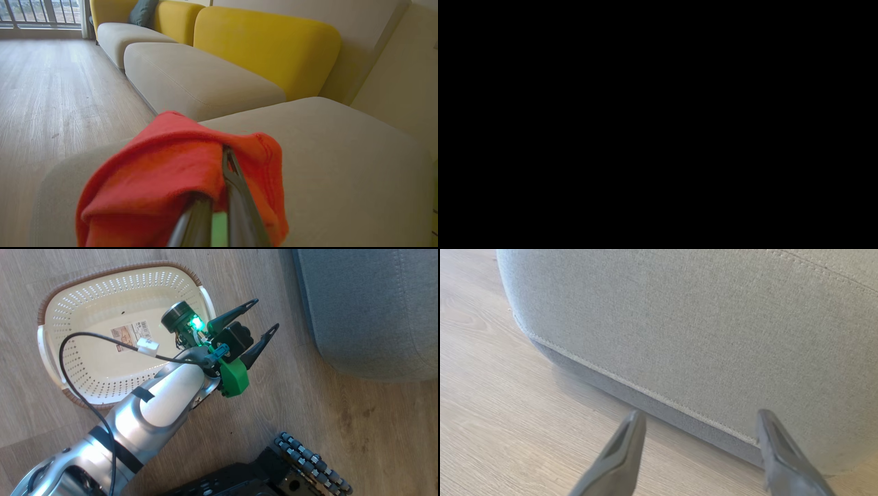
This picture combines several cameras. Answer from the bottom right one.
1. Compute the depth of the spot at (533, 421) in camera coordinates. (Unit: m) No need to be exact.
0.49 meters
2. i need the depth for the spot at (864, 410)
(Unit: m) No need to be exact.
0.26 meters
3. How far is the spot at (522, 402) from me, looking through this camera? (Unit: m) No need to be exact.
0.52 meters
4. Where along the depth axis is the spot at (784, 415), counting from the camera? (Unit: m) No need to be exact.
0.31 meters
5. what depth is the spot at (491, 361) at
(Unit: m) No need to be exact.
0.58 meters
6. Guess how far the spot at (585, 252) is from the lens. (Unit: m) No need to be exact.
0.33 meters
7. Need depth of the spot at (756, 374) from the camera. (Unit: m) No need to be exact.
0.30 meters
